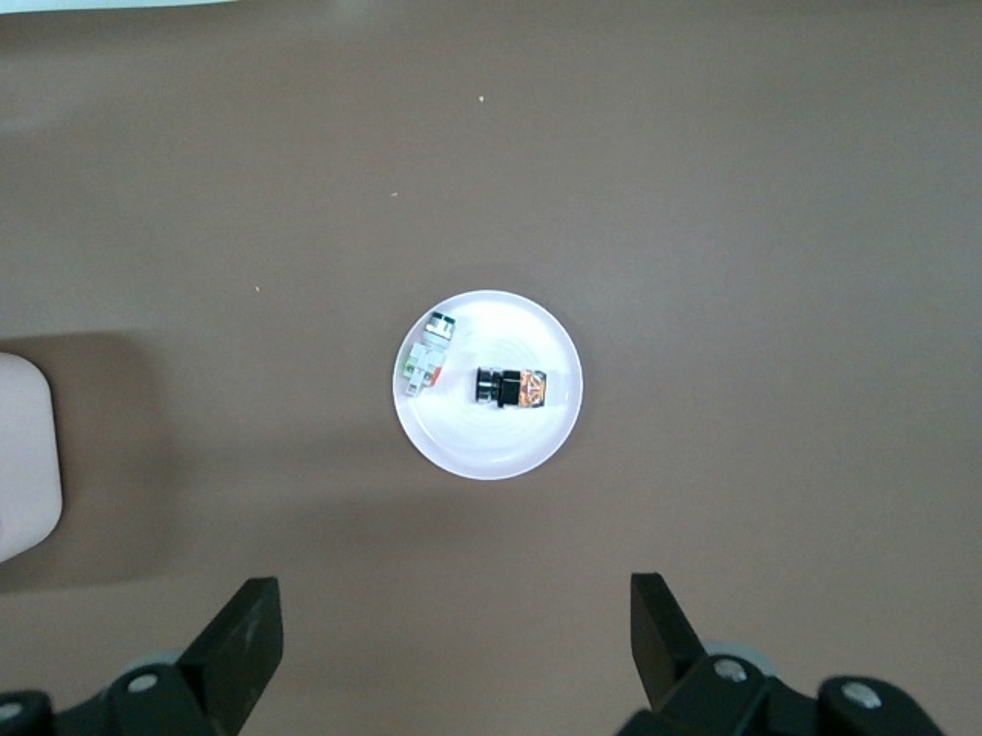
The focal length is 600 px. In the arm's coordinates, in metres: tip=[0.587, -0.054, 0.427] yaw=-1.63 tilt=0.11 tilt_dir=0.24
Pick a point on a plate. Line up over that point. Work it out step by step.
Plate: at (476, 440)
Where the gripper would land: (494, 426)
Offset right in the picture ≈ -0.019 m
Offset up in the picture ≈ -0.014 m
Picture right, in the arm's axes = (cos(yaw), sin(yaw)) = (cos(-1.63), sin(-1.63)) = (-0.059, -0.998)
Picture up, in the arm's axes = (-sin(yaw), cos(yaw)) = (0.998, -0.059)
Move = offset right × picture right + offset up × picture up = -0.019 × (-0.059, -0.998) + (-0.014) × (0.998, -0.059) = (-0.013, 0.020) m
Target = tip + move = (0.587, -0.054) + (-0.013, 0.020) = (0.574, -0.034) m
Length of the move = √((-0.013)² + 0.020²) = 0.024 m
Lined up to begin with (within 0.02 m)? 0.024 ≥ 0.02, so no
